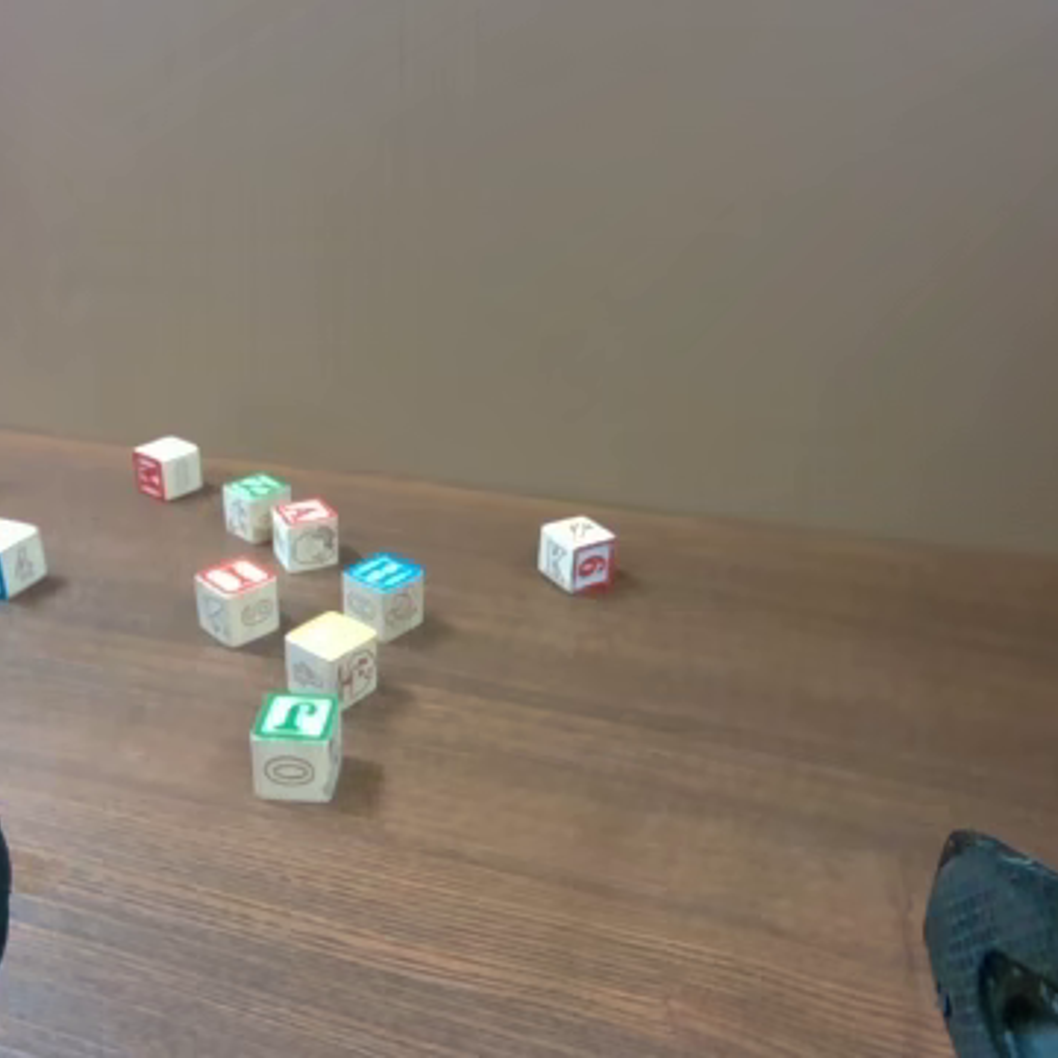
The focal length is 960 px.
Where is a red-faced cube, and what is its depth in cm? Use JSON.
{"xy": [574, 542], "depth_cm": 51.7}
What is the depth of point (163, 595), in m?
0.505
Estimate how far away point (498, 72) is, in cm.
54.0
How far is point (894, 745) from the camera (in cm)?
41.1
